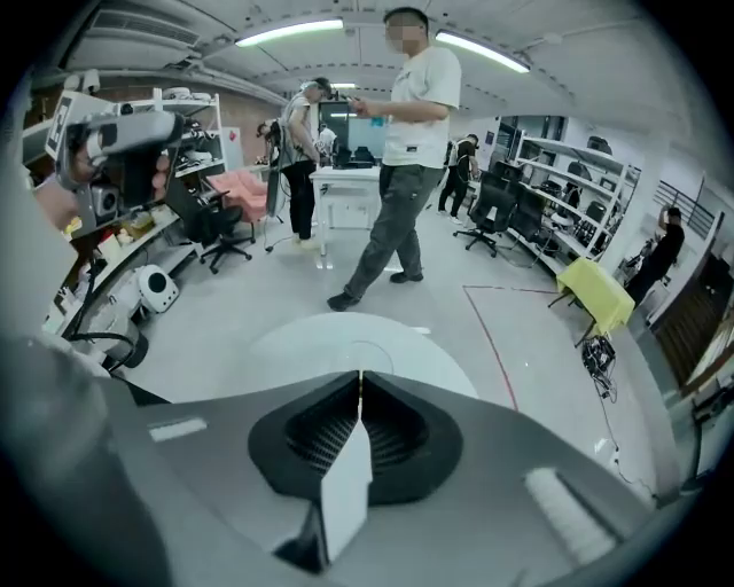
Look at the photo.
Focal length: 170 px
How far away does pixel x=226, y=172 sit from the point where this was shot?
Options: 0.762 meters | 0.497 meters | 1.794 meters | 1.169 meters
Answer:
1.794 meters
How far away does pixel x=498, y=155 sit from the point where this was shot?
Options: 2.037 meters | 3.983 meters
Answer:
3.983 meters
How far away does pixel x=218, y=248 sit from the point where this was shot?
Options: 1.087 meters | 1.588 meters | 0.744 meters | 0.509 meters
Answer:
1.588 meters
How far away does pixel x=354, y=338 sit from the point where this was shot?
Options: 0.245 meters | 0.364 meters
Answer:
0.364 meters
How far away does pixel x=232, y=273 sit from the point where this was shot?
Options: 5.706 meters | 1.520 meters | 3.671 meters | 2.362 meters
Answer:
1.520 meters
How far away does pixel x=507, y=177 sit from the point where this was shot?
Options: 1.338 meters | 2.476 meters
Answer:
1.338 meters
